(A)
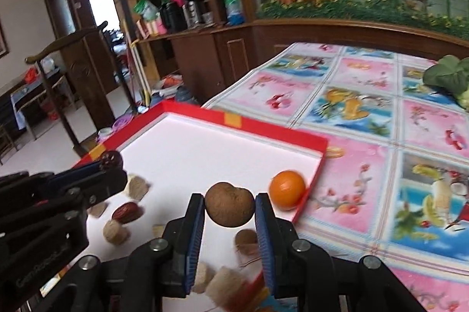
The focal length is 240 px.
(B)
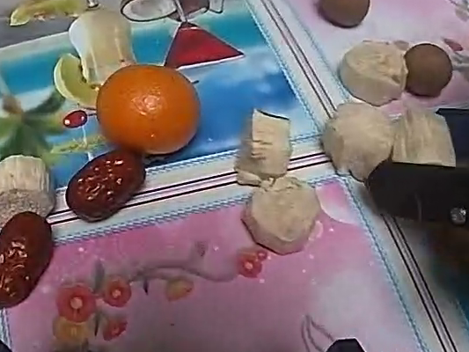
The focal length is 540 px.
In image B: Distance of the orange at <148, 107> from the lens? 173 mm
